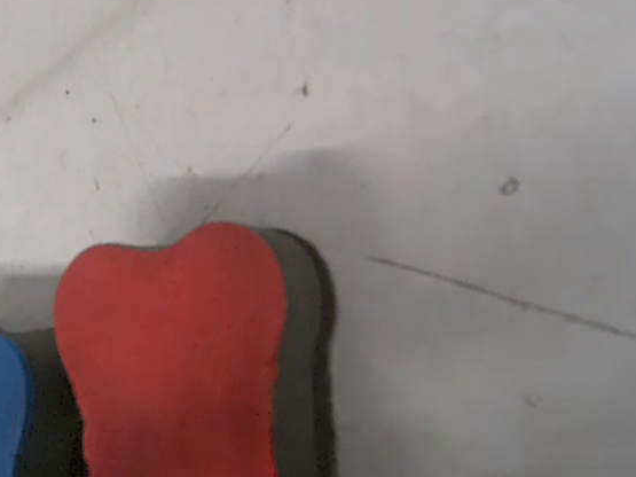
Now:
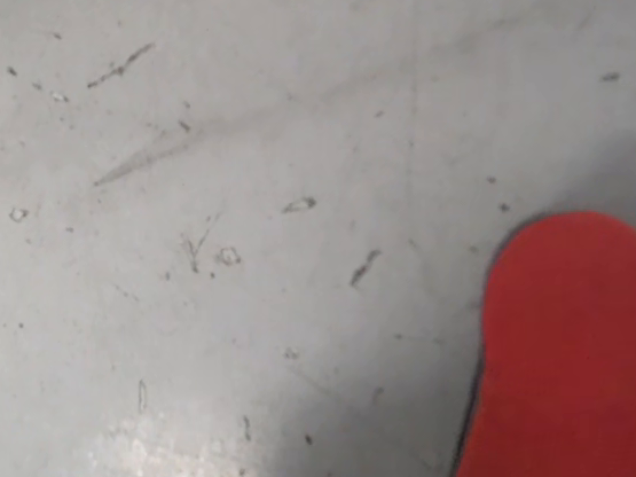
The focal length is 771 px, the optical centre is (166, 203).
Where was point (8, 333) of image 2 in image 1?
out of view
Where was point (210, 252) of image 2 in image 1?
out of view
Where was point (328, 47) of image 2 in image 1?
out of view
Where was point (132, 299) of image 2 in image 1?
out of view
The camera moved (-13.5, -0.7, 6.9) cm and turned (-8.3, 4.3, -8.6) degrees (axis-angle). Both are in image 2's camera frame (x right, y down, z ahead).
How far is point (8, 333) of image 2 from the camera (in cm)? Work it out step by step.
Same point in image 1: out of view, so can't triangulate
Depth: about 13.9 cm
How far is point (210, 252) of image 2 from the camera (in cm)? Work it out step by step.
Same point in image 1: out of view, so can't triangulate
Depth: about 12.1 cm
